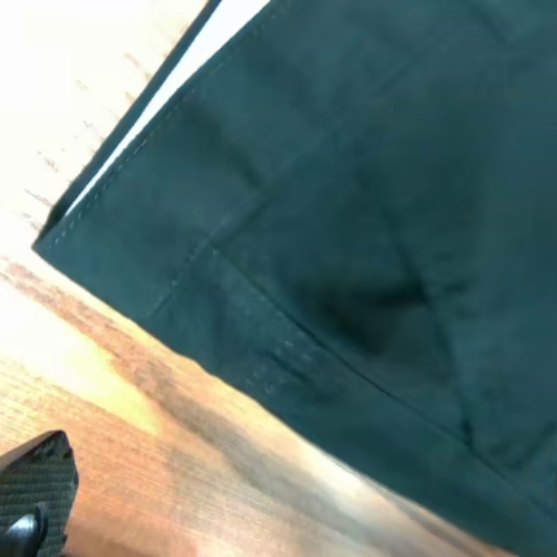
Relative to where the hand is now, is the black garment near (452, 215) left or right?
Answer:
right
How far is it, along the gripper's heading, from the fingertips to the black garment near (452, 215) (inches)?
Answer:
3.6
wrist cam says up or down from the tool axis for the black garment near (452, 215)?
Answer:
up
